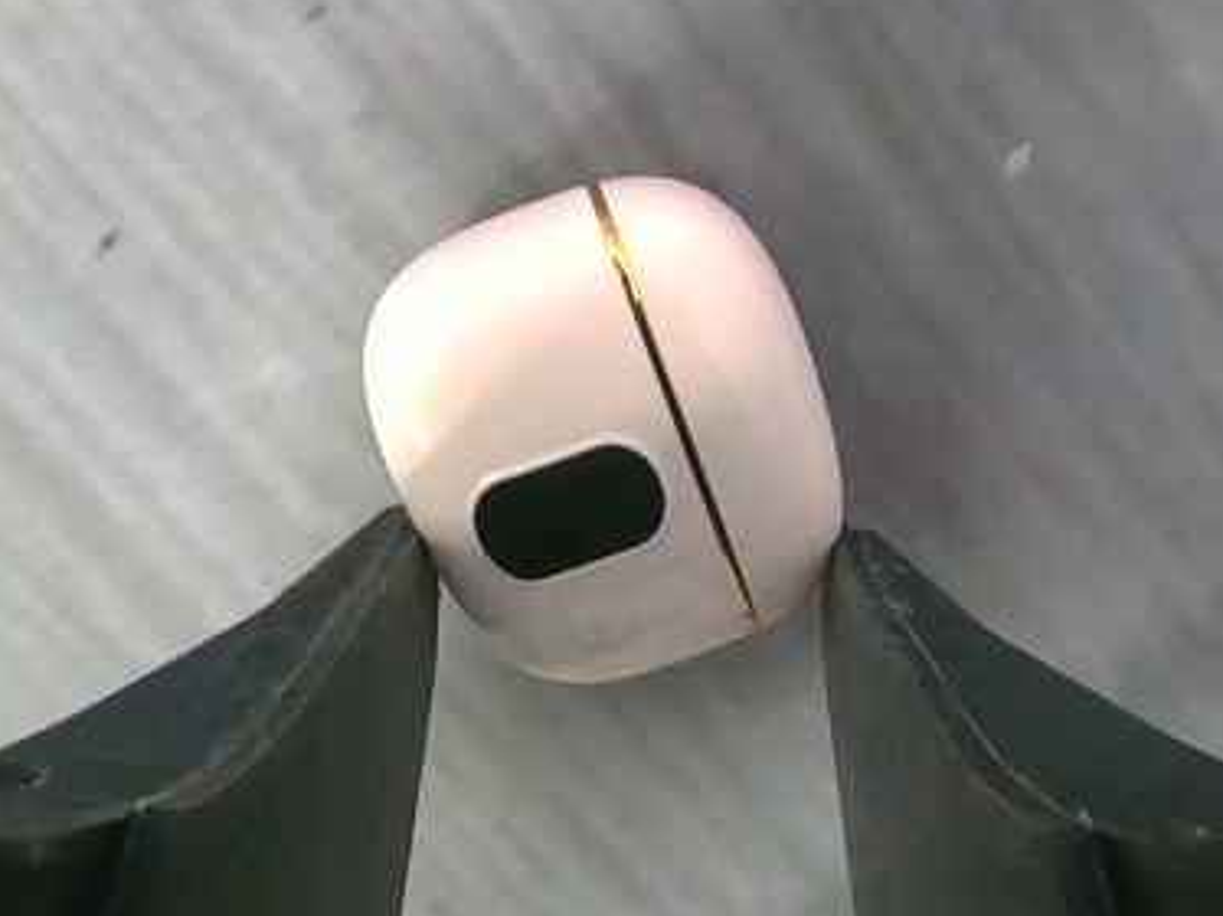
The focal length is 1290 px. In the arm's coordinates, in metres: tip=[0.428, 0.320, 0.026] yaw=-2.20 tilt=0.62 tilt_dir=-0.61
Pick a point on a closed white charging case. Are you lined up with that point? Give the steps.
Closed white charging case: at (603, 430)
Going straight down, the gripper lands at: (628, 551)
Offset right in the picture ≈ -0.003 m
Offset up in the picture ≈ 0.020 m
Picture right, in the arm's axes = (cos(yaw), sin(yaw)) = (cos(-2.20), sin(-2.20)) = (-0.589, -0.808)
Picture up, in the arm's axes = (-sin(yaw), cos(yaw)) = (0.808, -0.589)
Move = offset right × picture right + offset up × picture up = -0.003 × (-0.589, -0.808) + 0.020 × (0.808, -0.589) = (0.018, -0.009) m
Goal = tip + move = (0.428, 0.320) + (0.018, -0.009) = (0.446, 0.311) m
Distance to move = √(0.018² + (-0.009)²) = 0.02012 m
Lined up (within 0.02 m)? 0.02012 ≥ 0.02, so no
